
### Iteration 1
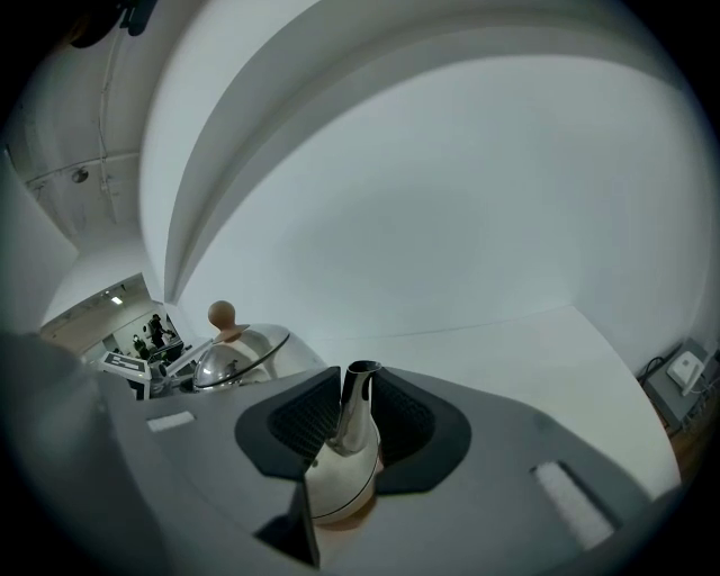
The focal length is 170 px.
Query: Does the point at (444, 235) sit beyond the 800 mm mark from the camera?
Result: no
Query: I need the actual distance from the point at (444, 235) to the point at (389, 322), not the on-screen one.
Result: Roughly 254 mm.
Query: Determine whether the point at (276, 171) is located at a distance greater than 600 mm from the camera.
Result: no

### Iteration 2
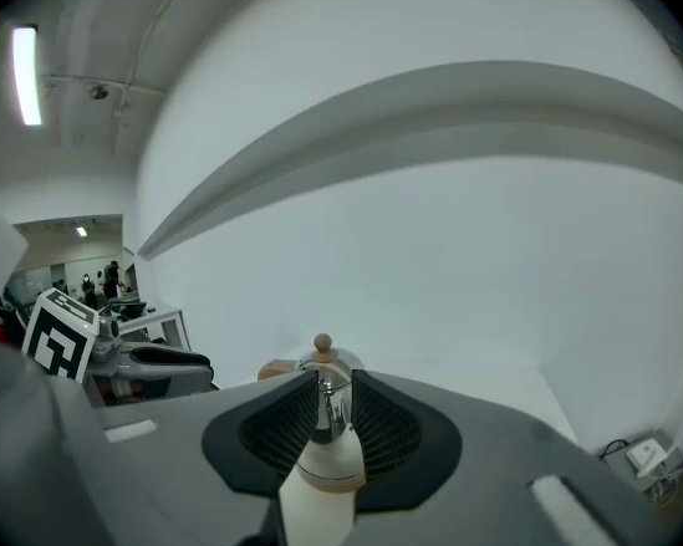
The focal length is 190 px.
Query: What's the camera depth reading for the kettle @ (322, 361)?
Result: Estimated at 224 mm.
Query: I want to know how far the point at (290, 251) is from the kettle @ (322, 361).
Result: About 506 mm.
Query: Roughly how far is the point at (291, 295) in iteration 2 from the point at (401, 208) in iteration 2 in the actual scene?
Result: Somewhere around 483 mm.
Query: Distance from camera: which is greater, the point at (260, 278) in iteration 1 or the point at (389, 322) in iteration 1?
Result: It's the point at (260, 278) in iteration 1.
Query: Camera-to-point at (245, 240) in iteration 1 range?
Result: 536 mm from the camera.
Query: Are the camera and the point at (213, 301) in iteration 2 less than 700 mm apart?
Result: no
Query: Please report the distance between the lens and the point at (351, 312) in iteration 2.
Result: Close to 587 mm.
